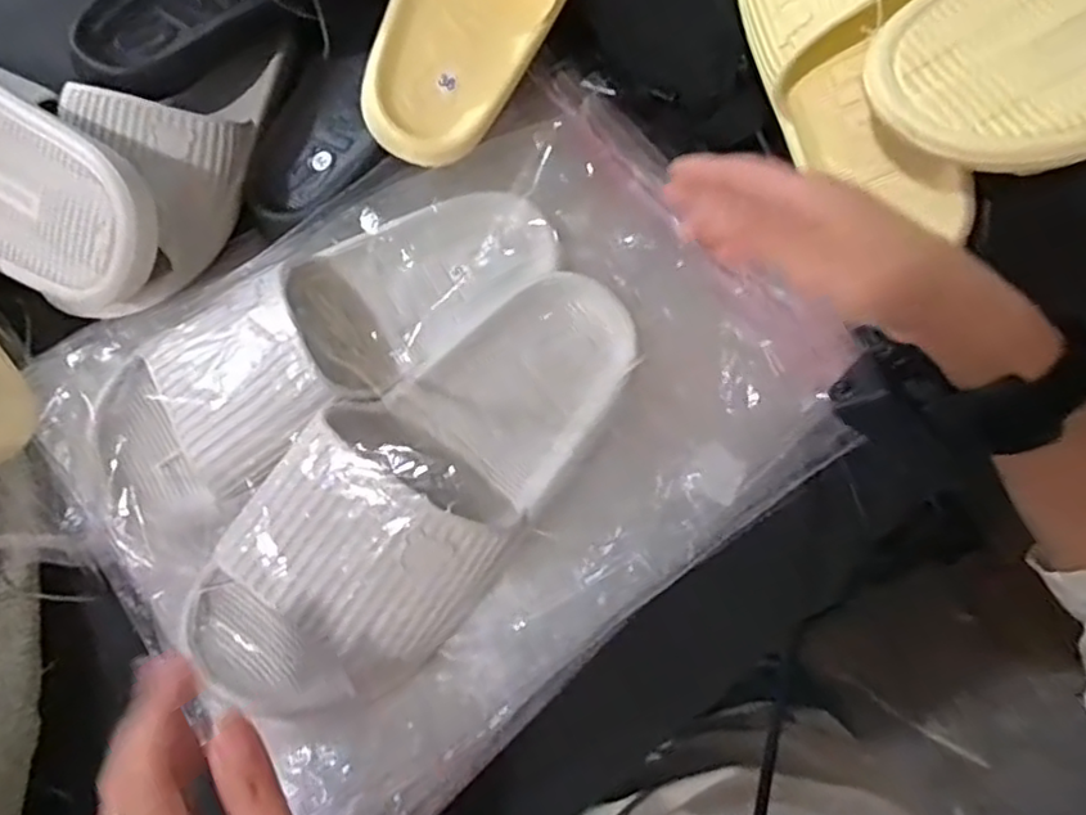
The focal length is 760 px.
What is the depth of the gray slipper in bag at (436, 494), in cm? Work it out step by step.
Endpoints: (583, 274), (248, 711)
Real span ≈ 27.1 cm
Span in pixels = √((583 - 248)² + (711 - 274)²) = 551 px
Distance = focal length · real span / span in pixels = 760 · 27.1 / 551 = 37.4 cm
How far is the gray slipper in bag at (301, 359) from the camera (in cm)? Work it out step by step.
Endpoints: (107, 508), (523, 197)
Real span ≈ 27.3 cm
Span in pixels = √((523 - 107)² + (508 - 197)²) = 519 px
Distance = focal length · real span / span in pixels = 760 · 27.3 / 519 = 40.0 cm
